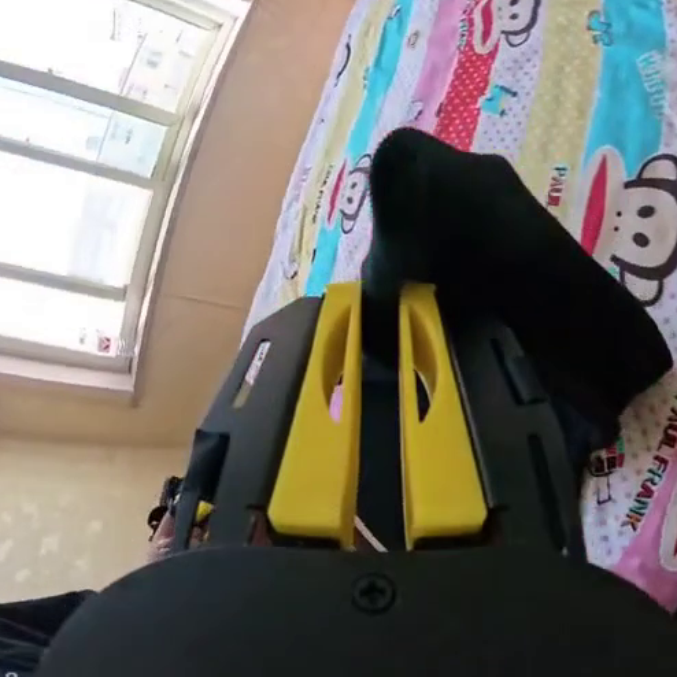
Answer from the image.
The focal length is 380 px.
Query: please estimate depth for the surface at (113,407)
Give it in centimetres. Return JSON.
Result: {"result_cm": 161.3}
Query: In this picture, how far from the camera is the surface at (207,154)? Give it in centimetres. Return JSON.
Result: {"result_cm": 134.9}
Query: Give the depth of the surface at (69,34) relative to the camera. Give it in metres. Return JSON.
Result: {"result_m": 1.069}
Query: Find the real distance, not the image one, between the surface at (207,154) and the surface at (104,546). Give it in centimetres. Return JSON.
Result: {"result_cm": 152.9}
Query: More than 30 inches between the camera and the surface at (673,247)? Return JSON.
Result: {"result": false}
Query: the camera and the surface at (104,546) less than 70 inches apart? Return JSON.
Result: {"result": true}
